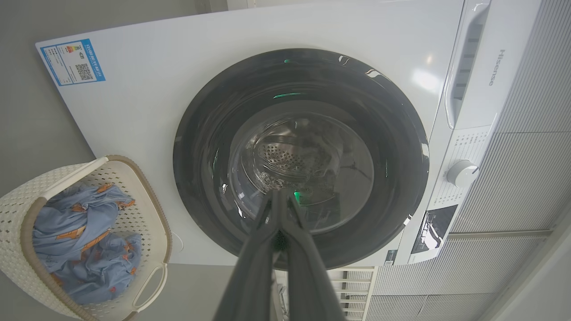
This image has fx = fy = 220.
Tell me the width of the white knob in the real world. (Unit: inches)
1.9 inches.
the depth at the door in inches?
16.5 inches.
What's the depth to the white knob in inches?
15.8 inches.
